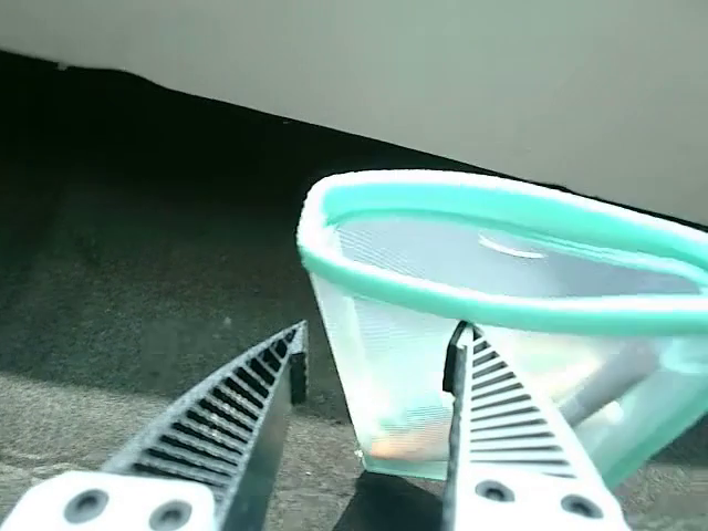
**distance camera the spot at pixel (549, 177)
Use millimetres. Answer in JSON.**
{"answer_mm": 467}

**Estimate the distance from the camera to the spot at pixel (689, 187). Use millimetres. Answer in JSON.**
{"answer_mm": 486}

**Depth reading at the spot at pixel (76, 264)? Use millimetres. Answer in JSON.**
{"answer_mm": 360}

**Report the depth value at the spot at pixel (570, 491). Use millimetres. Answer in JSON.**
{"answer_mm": 75}

